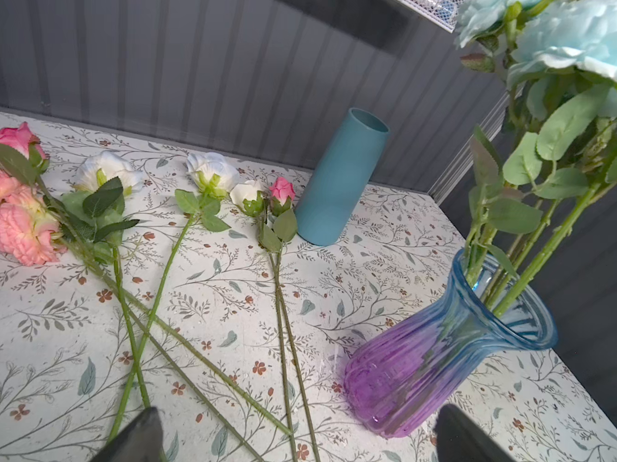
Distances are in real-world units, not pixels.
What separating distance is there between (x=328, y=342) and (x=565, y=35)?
37.4 cm

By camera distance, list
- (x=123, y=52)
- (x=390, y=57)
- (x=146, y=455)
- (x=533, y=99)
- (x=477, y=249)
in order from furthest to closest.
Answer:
(x=390, y=57) → (x=123, y=52) → (x=477, y=249) → (x=533, y=99) → (x=146, y=455)

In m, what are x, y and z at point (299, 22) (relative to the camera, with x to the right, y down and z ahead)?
(-0.017, -0.352, 0.578)

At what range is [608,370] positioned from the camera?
2.074 ft

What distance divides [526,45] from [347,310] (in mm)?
373

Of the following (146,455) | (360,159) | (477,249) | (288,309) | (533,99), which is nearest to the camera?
(146,455)

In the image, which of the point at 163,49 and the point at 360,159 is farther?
the point at 163,49

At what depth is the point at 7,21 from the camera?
0.454m

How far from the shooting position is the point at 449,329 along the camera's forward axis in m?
0.285

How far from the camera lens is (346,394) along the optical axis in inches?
14.97

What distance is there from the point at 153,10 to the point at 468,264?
1.877 feet

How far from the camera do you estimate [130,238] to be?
1.373 ft

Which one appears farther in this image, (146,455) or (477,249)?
(477,249)

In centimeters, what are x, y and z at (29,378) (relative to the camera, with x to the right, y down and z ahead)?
(-25.7, 12.7, 27.0)

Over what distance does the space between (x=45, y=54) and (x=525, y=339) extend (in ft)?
2.368

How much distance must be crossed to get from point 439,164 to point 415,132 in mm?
167

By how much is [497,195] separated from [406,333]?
0.158m

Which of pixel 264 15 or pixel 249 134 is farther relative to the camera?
pixel 249 134

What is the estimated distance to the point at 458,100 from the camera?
811 mm

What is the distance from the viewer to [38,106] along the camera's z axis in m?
0.533

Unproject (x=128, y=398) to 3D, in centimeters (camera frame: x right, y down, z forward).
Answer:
(-17.7, 15.4, 29.1)

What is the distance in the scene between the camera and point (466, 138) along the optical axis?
0.909 meters

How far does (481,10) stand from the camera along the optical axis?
9.28 inches
